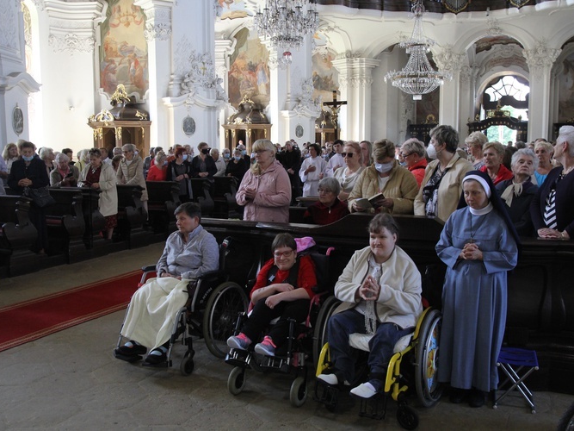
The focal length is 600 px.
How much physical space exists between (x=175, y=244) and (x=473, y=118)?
95.3 feet

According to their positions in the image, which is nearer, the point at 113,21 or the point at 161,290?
the point at 161,290

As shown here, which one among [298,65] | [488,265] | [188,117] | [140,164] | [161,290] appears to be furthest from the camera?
[298,65]

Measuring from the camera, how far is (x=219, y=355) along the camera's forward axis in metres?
4.56

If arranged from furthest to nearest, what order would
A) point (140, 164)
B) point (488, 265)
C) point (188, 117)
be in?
point (188, 117), point (140, 164), point (488, 265)

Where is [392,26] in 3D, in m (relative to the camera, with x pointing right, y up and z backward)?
(4.38, 7.81, -24.72)

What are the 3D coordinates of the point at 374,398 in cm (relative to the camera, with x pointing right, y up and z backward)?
(52, -108, -355)

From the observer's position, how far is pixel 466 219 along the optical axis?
153 inches

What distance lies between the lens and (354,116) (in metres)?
27.6

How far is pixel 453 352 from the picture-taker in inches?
150

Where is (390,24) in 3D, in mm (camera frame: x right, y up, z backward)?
(4250, 7845, -24594)

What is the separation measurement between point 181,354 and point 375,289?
190 centimetres

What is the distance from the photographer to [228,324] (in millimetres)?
4842

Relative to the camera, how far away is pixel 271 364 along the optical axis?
3.98 metres

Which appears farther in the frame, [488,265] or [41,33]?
[41,33]

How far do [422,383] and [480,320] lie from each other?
1.83 ft

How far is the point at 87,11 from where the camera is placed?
17646 millimetres

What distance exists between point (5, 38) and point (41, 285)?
5.94m

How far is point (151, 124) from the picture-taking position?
1665 cm

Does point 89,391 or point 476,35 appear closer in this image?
point 89,391

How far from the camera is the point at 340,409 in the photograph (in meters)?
3.82

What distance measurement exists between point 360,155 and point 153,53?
11257 mm

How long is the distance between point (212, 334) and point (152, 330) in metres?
0.45
